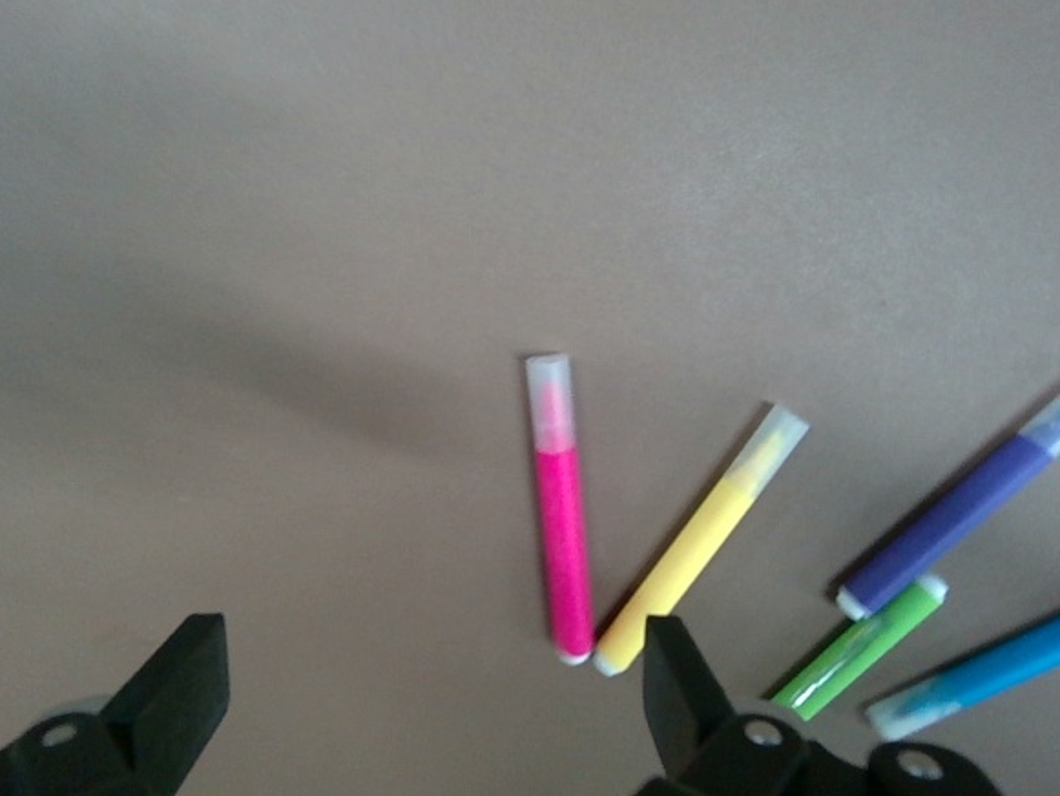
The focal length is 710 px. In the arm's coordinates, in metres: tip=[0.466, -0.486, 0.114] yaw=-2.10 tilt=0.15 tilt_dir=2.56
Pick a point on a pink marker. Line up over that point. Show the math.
Pink marker: at (546, 371)
Going straight down, the gripper lands at: (456, 479)
Gap right in the picture ≈ 0.034 m
Gap up in the picture ≈ 0.044 m
Picture right, in the arm's axes = (cos(yaw), sin(yaw)) = (cos(-2.10), sin(-2.10)) = (-0.505, -0.863)
Picture up, in the arm's axes = (-sin(yaw), cos(yaw)) = (0.863, -0.505)
Move = gap right · picture right + gap up · picture up = 0.034 · (-0.505, -0.863) + 0.044 · (0.863, -0.505) = (0.021, -0.052) m
Target = tip + move = (0.466, -0.486) + (0.021, -0.052) = (0.487, -0.538) m
Distance to move = √(0.021² + (-0.052)²) = 0.056 m
Lined up before moving (within 0.02 m)? 0.056 ≥ 0.02, so no
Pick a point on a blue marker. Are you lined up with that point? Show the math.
Blue marker: at (1013, 466)
Going straight down, the gripper lands at: (456, 479)
Gap right in the picture ≈ 0.213 m
Gap up in the picture ≈ 0.005 m
Picture right, in the arm's axes = (cos(yaw), sin(yaw)) = (cos(-2.10), sin(-2.10)) = (-0.505, -0.863)
Picture up, in the arm's axes = (-sin(yaw), cos(yaw)) = (0.863, -0.505)
Move = gap right · picture right + gap up · picture up = 0.213 · (-0.505, -0.863) + 0.005 · (0.863, -0.505) = (-0.103, -0.186) m
Target = tip + move = (0.466, -0.486) + (-0.103, -0.186) = (0.363, -0.672) m
Distance to move = √((-0.103)² + (-0.186)²) = 0.213 m
Lined up (within 0.02 m)? 0.213 ≥ 0.02, so no
